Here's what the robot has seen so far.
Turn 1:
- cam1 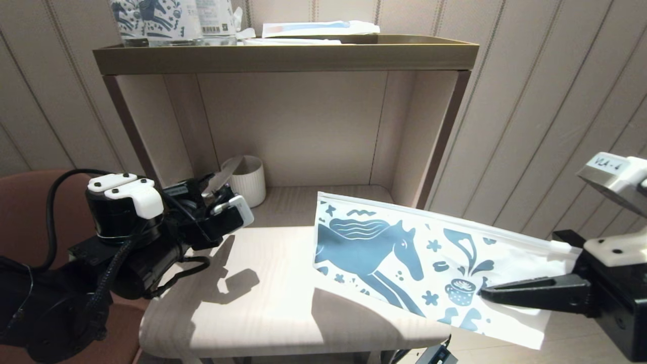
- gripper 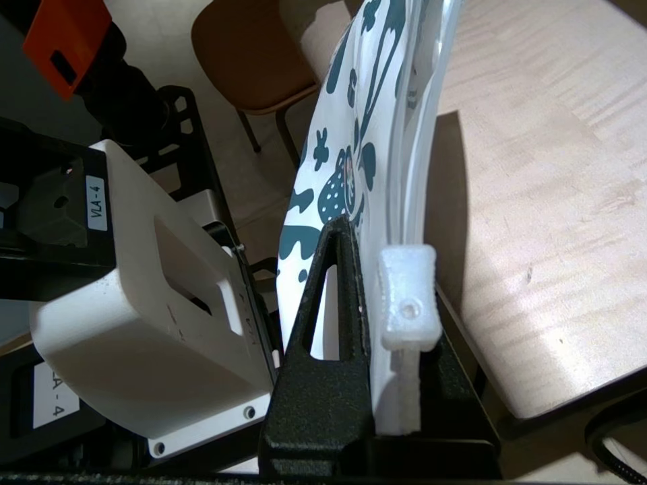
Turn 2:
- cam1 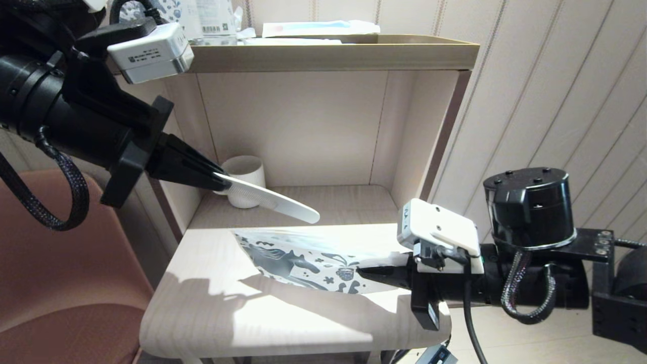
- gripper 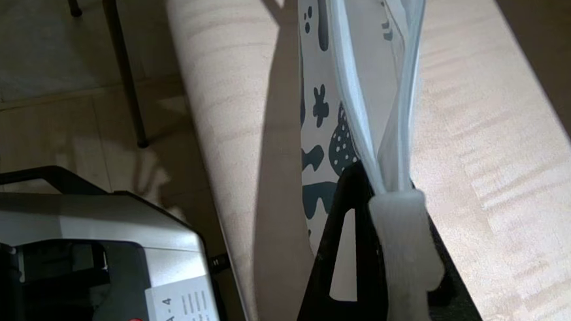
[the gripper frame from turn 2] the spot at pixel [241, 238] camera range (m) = 0.220
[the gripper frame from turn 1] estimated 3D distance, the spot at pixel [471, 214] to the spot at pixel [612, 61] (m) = 0.157
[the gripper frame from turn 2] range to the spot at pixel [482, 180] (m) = 0.230
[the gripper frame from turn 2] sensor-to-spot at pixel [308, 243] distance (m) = 0.208
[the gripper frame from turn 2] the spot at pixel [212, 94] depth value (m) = 0.247
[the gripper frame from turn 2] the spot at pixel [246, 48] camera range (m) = 0.251
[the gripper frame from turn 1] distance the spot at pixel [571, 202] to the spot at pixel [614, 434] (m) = 0.822
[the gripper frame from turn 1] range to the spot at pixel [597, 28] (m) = 0.329
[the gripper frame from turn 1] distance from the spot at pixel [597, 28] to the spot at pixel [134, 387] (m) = 0.438
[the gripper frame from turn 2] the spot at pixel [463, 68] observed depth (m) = 0.262
